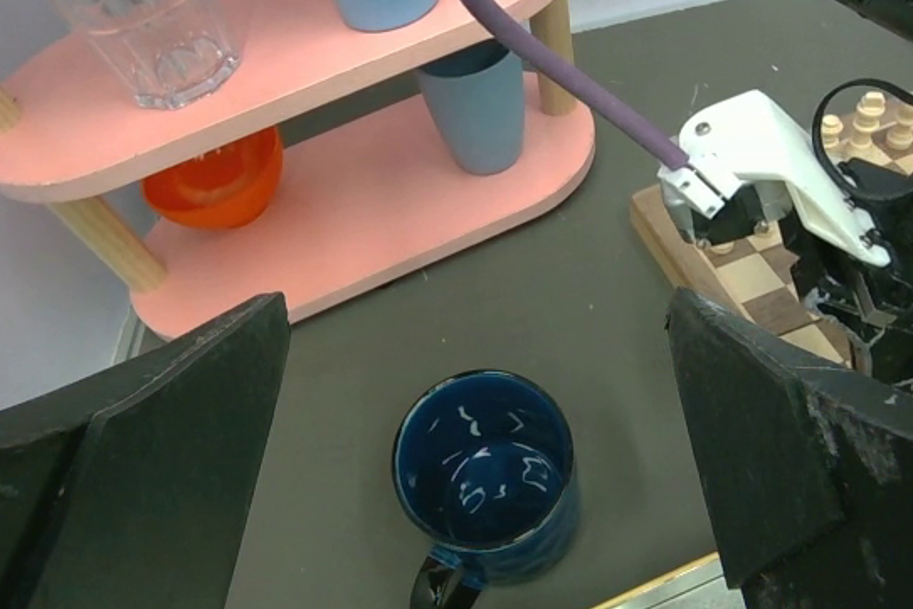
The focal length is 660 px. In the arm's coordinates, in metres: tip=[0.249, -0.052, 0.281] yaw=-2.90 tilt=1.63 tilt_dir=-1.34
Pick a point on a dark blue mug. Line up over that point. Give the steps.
Dark blue mug: at (483, 456)
Going straight down, the gripper lands at: (575, 605)
Error right in the picture ≈ -0.044 m
Error up in the picture ≈ 0.074 m
Picture right, in the arm's axes = (cos(yaw), sin(yaw)) = (cos(-2.90), sin(-2.90)) = (-0.971, -0.239)
Picture up, in the arm's axes = (-sin(yaw), cos(yaw)) = (0.239, -0.971)
Move = error right × picture right + error up × picture up = -0.044 × (-0.971, -0.239) + 0.074 × (0.239, -0.971) = (0.060, -0.061) m
New position = tip + move = (0.249, -0.052) + (0.060, -0.061) = (0.309, -0.113) m
Distance to move = √(0.060² + (-0.061)²) = 0.086 m
Lined up already (within 0.02 m)? 0.086 ≥ 0.02, so no
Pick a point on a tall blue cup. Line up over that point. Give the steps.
Tall blue cup: at (471, 88)
Going straight down, the gripper lands at: (575, 605)
Error right in the picture ≈ -0.030 m
Error up in the picture ≈ 0.279 m
Picture right, in the arm's axes = (cos(yaw), sin(yaw)) = (cos(-2.90), sin(-2.90)) = (-0.971, -0.239)
Picture up, in the arm's axes = (-sin(yaw), cos(yaw)) = (0.239, -0.971)
Move = error right × picture right + error up × picture up = -0.030 × (-0.971, -0.239) + 0.279 × (0.239, -0.971) = (0.096, -0.264) m
New position = tip + move = (0.249, -0.052) + (0.096, -0.264) = (0.345, -0.316) m
Distance to move = √(0.096² + (-0.264)²) = 0.281 m
Lined up already (within 0.02 m)? 0.281 ≥ 0.02, so no
